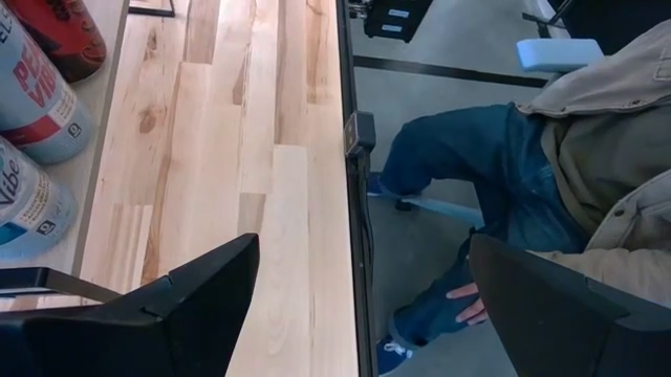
the red can at (57, 21) forward separation from the jaw tips along the approach axis: 14.6 centimeters
end effector lateral offset to the red can at (57, 21): 19.4 centimeters left
the red can at (57, 21) height off gripper centerline, wrist view: 8.5 centimeters up
